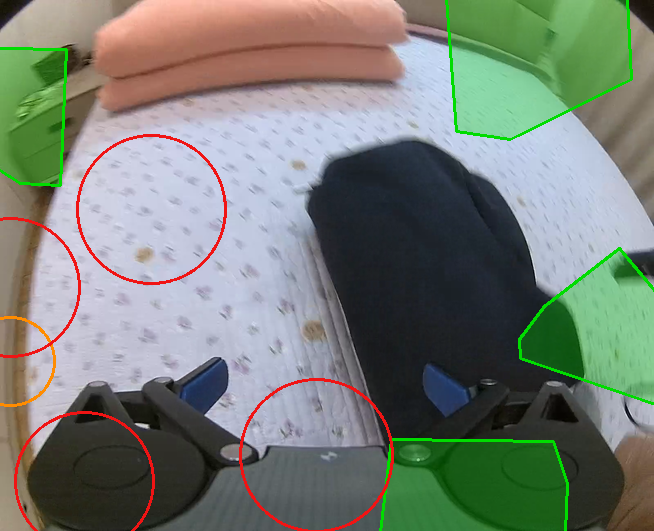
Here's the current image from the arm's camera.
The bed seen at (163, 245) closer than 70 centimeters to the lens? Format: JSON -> {"value": true}
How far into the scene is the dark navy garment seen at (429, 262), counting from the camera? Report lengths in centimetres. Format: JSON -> {"value_cm": 24.9}
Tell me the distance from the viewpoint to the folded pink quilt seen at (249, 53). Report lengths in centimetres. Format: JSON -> {"value_cm": 39.4}
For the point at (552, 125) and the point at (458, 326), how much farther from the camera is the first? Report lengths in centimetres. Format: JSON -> {"value_cm": 44.8}
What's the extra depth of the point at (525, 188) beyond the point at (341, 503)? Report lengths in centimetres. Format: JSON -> {"value_cm": 41.7}
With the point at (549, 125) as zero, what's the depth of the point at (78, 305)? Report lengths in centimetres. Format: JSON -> {"value_cm": -42.7}
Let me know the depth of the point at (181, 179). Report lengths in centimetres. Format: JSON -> {"value_cm": 33.8}
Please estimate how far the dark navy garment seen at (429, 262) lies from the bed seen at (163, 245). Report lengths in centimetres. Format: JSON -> {"value_cm": 26.9}
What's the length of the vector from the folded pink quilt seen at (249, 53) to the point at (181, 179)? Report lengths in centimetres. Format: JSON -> {"value_cm": 27.5}
